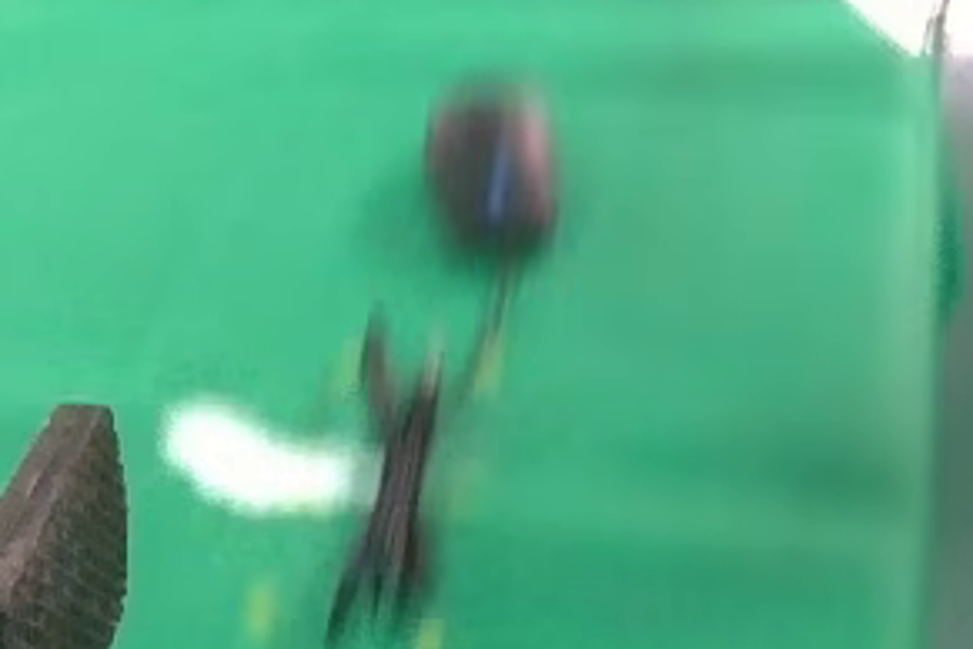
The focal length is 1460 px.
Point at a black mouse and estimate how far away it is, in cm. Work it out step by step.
Location: (486, 152)
Opposite edges: (491, 95), (491, 255)
Size in pixels = 255 - 95 = 160 px
Physical size ≈ 7.4 cm
Depth = focal length · physical size / size in pixels = 1460 · 7.4 / 160 = 67.5 cm
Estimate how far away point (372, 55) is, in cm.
78.2
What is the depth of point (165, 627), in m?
0.540
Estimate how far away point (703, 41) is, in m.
0.775
